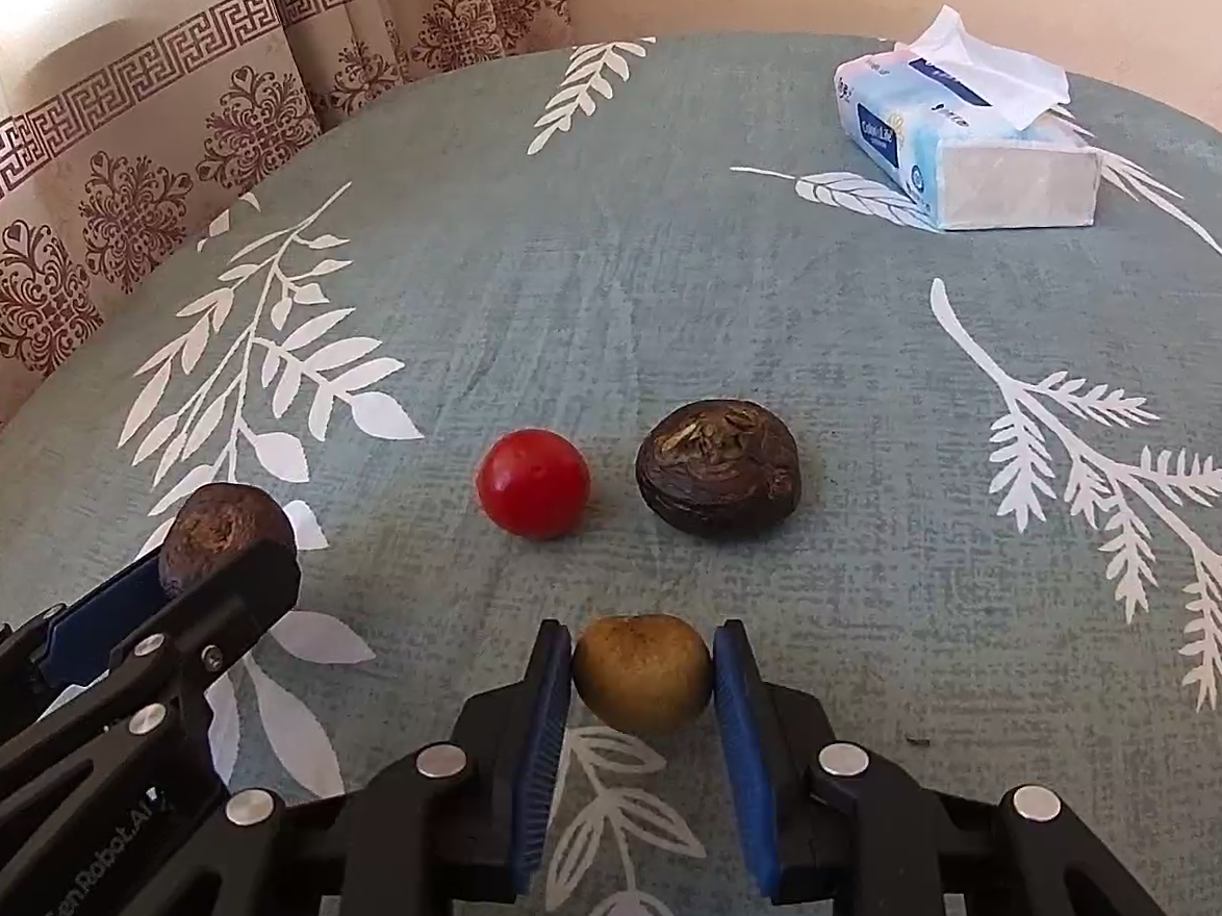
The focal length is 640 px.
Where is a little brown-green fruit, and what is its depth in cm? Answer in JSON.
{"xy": [640, 670], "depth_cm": 11.0}
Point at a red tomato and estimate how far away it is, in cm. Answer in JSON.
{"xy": [530, 478], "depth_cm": 15.9}
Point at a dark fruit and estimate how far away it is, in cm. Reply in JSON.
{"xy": [721, 463], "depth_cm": 15.3}
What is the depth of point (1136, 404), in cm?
16.6
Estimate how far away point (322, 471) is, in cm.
20.2
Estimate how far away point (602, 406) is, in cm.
20.2
